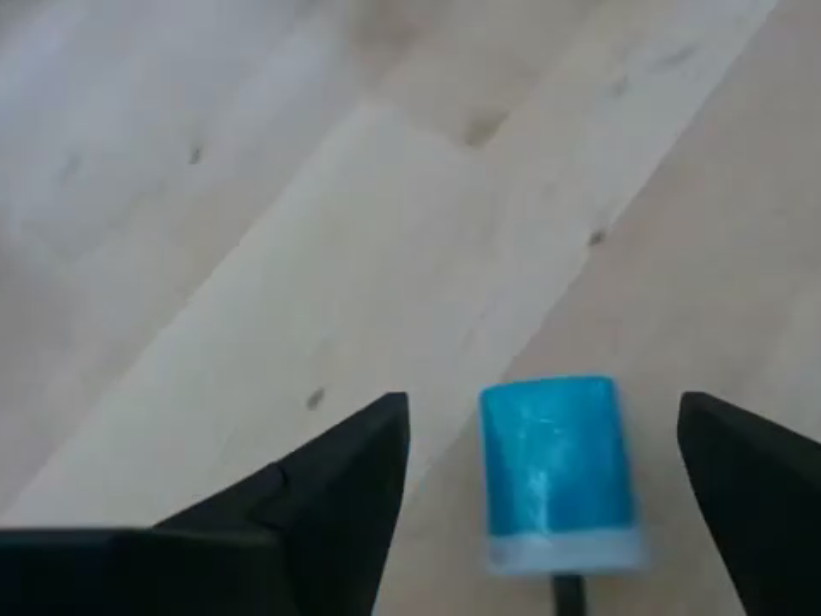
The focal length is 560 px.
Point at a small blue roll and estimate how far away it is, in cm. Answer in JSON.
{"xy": [560, 466], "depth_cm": 10.1}
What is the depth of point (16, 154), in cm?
20.1
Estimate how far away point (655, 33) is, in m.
0.163
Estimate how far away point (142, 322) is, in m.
0.163
